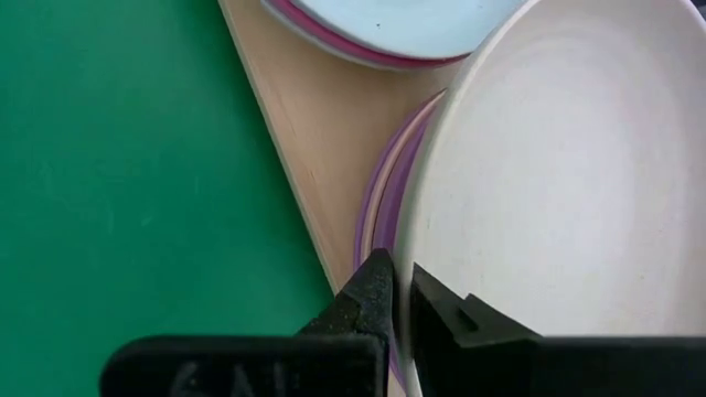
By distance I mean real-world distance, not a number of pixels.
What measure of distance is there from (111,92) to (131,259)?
0.290 ft

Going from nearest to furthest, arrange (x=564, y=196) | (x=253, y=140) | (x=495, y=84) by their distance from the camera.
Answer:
(x=495, y=84)
(x=564, y=196)
(x=253, y=140)

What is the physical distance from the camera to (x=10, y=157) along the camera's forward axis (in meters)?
0.167

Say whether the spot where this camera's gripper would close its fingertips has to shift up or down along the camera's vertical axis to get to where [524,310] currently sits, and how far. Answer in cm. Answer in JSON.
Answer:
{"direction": "down", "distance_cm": 2.8}

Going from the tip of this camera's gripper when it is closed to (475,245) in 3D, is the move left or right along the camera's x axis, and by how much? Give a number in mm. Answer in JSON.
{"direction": "right", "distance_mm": 35}

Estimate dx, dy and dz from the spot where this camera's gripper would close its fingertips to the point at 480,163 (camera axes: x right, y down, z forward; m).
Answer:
(0.034, -0.031, 0.018)

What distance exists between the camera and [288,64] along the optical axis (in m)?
0.172

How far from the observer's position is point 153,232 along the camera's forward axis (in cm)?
19.5

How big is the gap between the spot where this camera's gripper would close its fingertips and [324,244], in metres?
0.083

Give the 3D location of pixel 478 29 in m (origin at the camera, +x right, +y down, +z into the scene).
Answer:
(0.060, -0.083, 0.173)

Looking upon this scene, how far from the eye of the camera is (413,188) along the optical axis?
0.323 feet

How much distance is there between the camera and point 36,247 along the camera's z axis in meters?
0.174

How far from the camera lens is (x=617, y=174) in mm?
158

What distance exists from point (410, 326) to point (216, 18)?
19.8 cm

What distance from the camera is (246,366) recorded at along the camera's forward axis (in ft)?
0.118

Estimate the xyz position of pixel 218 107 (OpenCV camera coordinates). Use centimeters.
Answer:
(-7.8, -5.3, 20.4)

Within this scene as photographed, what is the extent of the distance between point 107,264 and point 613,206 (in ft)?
0.826

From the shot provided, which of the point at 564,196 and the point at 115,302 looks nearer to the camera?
the point at 564,196

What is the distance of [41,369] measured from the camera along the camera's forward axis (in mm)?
178

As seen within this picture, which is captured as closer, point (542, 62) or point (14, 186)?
point (542, 62)

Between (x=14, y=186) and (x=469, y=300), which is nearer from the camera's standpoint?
(x=469, y=300)

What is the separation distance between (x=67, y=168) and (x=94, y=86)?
43 mm

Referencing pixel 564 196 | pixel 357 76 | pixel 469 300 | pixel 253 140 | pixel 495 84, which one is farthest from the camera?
pixel 253 140

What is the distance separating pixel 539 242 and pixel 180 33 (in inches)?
8.24

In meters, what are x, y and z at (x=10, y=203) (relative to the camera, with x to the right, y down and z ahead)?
(-0.164, 0.002, 0.169)

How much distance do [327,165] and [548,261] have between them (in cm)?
11.2

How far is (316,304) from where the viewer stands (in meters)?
0.238
